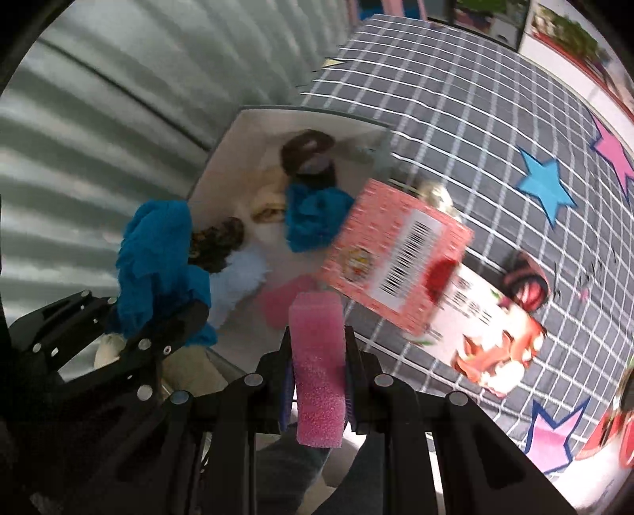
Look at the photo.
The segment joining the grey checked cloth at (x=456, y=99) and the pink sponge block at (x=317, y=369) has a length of 42.1 centimetres.
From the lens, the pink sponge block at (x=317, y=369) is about 9.2 centimetres away.
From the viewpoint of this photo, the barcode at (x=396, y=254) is 13.9 centimetres away.
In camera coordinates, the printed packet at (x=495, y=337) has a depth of 18.2 centimetres.
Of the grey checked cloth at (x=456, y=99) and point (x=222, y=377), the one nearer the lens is the grey checked cloth at (x=456, y=99).
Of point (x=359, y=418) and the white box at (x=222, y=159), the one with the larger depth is the white box at (x=222, y=159).
